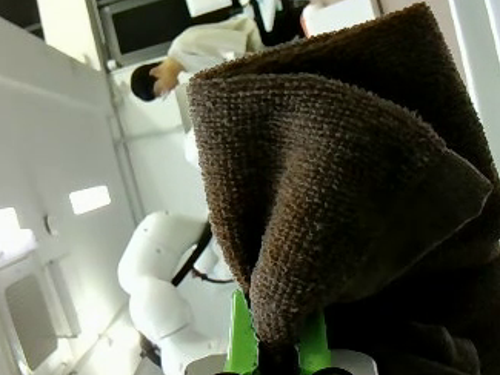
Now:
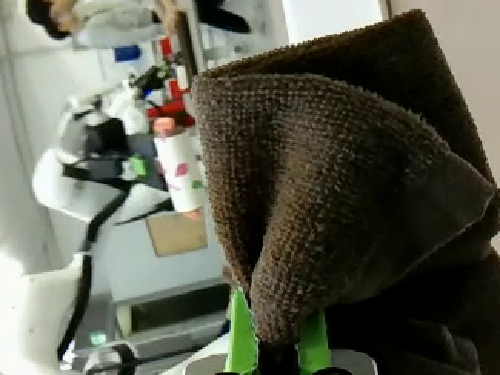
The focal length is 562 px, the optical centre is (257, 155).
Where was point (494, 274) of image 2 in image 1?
on the gripper
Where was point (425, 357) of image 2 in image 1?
on the gripper
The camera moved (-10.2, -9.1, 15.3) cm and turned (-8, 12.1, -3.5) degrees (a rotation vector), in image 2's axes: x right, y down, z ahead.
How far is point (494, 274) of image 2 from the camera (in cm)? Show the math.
Match in image 1: it moves with the camera, so can't triangulate
Estimated depth ≈ 14.8 cm
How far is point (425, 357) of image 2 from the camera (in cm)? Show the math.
Match in image 1: it moves with the camera, so can't triangulate
Estimated depth ≈ 12.4 cm
